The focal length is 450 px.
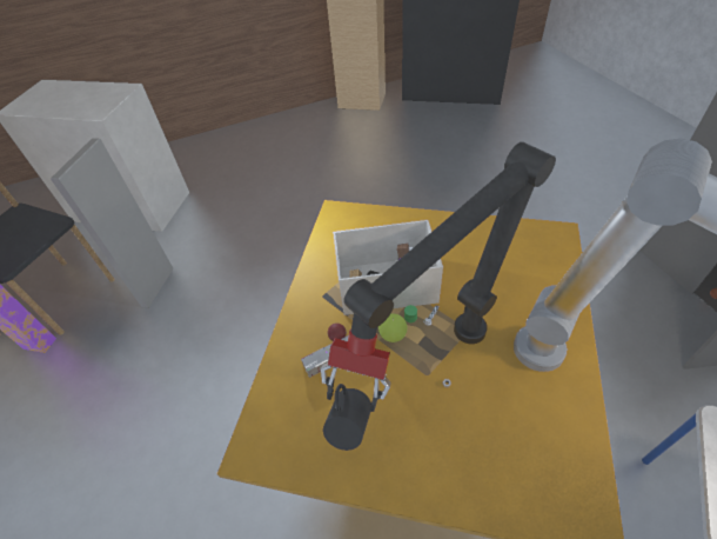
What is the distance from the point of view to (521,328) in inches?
51.18

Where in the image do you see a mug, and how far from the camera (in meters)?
[347,418], 0.982 meters

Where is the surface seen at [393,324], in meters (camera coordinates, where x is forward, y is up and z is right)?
(1.286, -0.156, 0.099)

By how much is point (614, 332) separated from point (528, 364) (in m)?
1.171

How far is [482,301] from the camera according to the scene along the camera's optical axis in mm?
1175

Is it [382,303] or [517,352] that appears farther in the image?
[517,352]

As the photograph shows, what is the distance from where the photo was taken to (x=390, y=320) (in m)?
1.293

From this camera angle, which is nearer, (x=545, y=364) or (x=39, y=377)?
(x=545, y=364)

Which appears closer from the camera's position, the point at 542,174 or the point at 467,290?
the point at 542,174

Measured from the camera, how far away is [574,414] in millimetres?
1160

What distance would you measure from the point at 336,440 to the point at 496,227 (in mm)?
610

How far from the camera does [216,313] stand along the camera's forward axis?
2368mm

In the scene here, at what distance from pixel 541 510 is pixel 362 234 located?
866mm

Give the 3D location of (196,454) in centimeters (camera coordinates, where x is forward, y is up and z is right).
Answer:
(188.8, -77.6, -67.7)

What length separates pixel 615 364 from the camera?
203.9 cm

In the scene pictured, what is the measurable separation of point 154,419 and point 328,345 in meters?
1.174

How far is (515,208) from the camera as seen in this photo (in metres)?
1.011

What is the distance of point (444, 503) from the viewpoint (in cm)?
104.4
